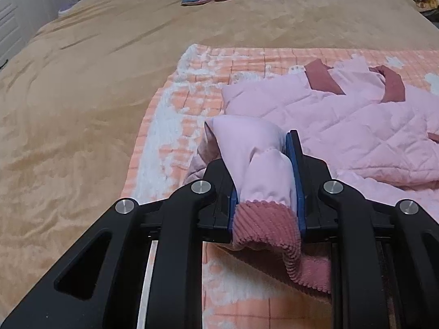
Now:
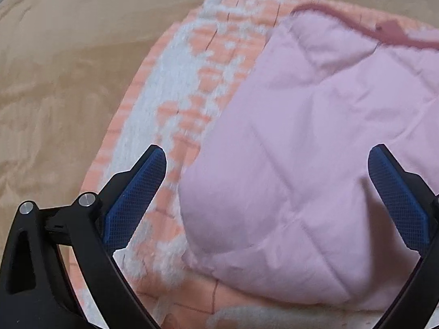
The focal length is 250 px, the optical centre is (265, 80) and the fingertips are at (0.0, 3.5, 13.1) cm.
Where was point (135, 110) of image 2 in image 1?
[144, 152]
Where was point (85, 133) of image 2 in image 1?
[114, 171]
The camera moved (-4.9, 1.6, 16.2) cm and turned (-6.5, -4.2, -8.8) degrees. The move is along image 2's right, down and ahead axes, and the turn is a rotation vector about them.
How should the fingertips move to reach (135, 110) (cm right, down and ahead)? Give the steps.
Same point in image 1: (144, 152)
Lens distortion: too large to triangulate
Depth by eye ≈ 25.5 cm
Right of the camera ≈ -14.8 cm
Down from the camera ≈ 3.5 cm
Offset = (right, down, depth) − fingertips = (-14.8, 3.5, 25.5) − (0.0, 3.5, 13.1) = (-14.8, 0.0, 12.4) cm
Would the fingertips close on that exact spot? no
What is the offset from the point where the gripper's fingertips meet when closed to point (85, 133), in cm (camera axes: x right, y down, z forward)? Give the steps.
Same point in image 1: (114, 171)
Lens distortion: too large to triangulate
Depth by eye ≈ 22.5 cm
Right of the camera ≈ -20.5 cm
Down from the camera ≈ 6.0 cm
Offset = (right, down, depth) − fingertips = (-20.5, 6.0, 22.5) − (0.0, 3.5, 13.1) = (-20.5, 2.5, 9.4) cm
Would the fingertips close on that exact spot? no
